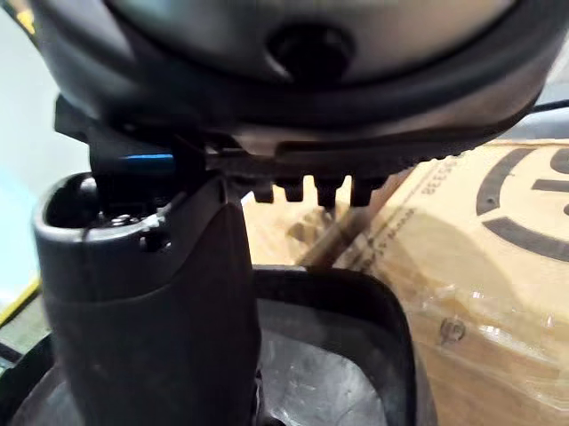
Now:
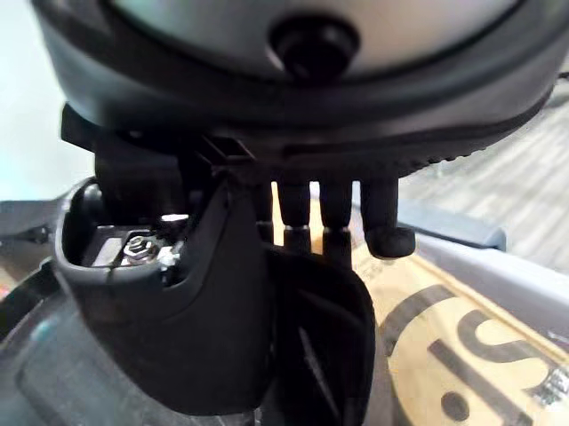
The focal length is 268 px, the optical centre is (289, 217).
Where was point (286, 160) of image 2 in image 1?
on the gripper
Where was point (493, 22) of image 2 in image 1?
on the gripper
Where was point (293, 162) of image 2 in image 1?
on the gripper
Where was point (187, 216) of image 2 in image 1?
moved
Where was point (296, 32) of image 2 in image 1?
on the gripper
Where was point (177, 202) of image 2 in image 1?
moved
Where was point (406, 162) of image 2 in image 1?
on the gripper
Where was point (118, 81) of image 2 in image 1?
on the gripper
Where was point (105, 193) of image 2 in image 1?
on the gripper
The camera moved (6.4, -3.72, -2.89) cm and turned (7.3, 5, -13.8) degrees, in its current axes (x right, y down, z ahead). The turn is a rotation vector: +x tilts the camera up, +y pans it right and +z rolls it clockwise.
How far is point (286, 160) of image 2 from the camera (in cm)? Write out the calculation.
Same point in image 1: it moves with the camera, so can't triangulate
Estimated depth ≈ 6.8 cm
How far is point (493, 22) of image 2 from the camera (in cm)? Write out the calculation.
Same point in image 1: it moves with the camera, so can't triangulate
Estimated depth ≈ 4.4 cm
